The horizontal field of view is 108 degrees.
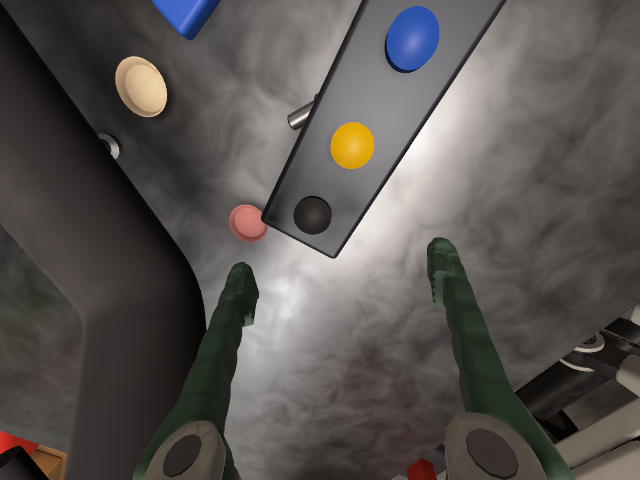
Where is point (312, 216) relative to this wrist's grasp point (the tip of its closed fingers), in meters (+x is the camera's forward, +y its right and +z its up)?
(0.038, -0.020, 0.043)

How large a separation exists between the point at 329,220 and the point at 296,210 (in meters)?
0.032

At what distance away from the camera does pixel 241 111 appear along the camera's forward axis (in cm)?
25.2

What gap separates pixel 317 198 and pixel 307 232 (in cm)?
3.4

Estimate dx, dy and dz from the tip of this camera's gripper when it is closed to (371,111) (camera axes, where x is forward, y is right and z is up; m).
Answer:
(0.017, 0.029, 0.127)

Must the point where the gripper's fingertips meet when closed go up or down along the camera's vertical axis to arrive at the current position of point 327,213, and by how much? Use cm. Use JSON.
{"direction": "up", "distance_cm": 4.6}

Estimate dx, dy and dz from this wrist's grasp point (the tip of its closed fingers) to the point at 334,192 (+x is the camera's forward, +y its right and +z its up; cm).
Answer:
(4.4, 0.1, 6.6)

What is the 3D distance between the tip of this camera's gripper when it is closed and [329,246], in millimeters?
67

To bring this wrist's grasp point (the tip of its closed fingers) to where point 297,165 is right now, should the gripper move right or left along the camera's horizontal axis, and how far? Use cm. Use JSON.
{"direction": "left", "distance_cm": 3.3}

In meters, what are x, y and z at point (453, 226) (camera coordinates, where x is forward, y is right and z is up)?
(0.286, 0.162, 0.016)

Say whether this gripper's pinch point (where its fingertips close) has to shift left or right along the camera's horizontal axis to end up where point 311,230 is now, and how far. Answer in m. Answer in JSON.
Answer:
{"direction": "left", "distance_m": 0.021}

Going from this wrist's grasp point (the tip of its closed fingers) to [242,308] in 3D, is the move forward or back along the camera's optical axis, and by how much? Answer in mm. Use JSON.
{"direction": "back", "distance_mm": 29}

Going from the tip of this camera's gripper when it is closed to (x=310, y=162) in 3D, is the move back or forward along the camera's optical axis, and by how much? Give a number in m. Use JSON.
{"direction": "forward", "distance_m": 0.035}

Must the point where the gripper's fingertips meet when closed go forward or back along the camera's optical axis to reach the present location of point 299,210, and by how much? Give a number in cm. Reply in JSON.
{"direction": "forward", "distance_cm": 4.1}

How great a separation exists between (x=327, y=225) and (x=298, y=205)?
0.033m

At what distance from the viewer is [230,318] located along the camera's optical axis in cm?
12.5

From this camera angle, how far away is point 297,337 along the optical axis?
370mm

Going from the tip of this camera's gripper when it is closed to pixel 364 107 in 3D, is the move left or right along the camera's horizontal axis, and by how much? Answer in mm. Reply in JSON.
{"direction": "right", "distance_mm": 23}

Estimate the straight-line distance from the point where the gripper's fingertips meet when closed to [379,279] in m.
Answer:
0.164

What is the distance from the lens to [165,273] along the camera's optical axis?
15.9 centimetres
